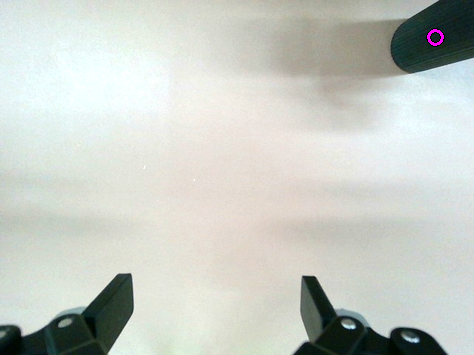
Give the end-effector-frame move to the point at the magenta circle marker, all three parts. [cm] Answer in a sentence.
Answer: The point at the magenta circle marker is 28.8 cm to the right, 22.9 cm up and 25.8 cm forward.
